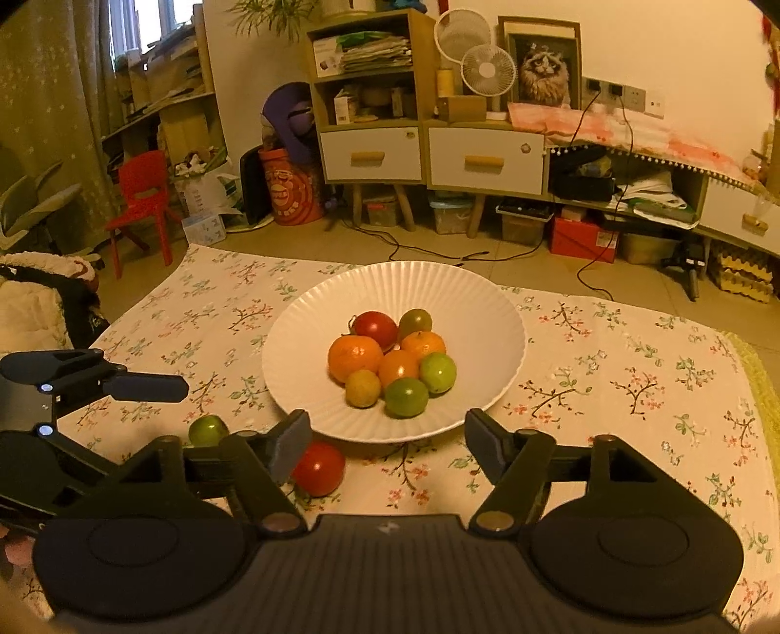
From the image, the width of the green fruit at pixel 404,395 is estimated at 2.9 cm.
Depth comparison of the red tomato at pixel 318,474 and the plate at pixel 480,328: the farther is the plate.
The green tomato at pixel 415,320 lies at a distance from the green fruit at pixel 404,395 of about 9.5 cm.
